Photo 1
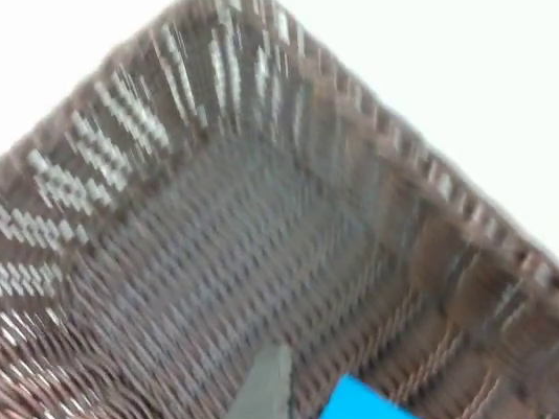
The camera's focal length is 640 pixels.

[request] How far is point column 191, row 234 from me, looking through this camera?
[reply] Approximately 11.9 in.
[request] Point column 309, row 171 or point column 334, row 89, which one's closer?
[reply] Point column 334, row 89, it seems.
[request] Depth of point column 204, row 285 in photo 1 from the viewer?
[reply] Roughly 11.6 in.
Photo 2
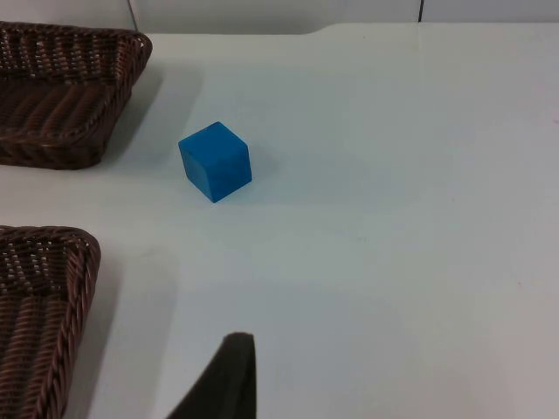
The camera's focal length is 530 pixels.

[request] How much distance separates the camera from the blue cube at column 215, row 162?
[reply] 19.5 in from the camera.
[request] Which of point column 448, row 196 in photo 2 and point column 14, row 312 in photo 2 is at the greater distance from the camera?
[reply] Point column 448, row 196 in photo 2 lies farther out.
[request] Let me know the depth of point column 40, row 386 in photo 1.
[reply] Roughly 10.3 in.
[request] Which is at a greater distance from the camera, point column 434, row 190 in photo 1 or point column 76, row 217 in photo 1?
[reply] Looks like point column 76, row 217 in photo 1.
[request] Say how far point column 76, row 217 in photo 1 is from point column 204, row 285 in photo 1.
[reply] I'd say 2.7 in.
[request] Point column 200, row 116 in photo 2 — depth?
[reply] Close to 24.3 in.
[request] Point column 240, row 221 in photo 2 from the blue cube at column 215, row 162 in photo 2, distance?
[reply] About 2.4 in.
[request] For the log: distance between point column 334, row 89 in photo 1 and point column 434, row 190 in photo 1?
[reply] roughly 2.2 in
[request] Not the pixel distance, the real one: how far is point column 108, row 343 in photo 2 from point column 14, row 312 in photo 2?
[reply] Looks like 3.4 in.
